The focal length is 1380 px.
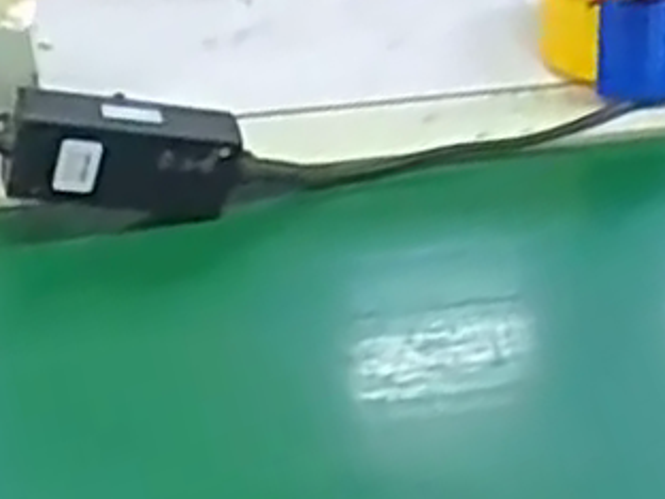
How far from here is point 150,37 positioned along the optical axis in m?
0.865

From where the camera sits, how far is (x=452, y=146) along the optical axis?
772 millimetres

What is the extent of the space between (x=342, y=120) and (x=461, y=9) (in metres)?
0.186

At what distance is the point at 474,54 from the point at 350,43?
3.13 inches

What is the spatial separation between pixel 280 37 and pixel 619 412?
0.309 m

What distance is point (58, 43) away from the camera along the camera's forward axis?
0.871 metres

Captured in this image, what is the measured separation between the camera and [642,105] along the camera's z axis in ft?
2.616

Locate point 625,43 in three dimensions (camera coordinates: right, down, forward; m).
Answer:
(0.165, -0.116, 0.783)

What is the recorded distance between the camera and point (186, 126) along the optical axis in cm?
69.9

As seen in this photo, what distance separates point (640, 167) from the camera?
858mm

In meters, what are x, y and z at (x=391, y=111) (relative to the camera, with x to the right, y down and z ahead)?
(0.032, -0.076, 0.759)

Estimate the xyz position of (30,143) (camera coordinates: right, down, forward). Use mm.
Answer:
(-148, -52, 674)

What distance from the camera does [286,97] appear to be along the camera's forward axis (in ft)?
2.629

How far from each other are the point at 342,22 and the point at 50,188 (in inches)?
9.66

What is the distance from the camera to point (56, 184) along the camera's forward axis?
2.249 ft

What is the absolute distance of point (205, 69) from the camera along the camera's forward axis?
833mm

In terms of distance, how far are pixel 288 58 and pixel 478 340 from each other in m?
0.250

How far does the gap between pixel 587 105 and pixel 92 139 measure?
0.285 m
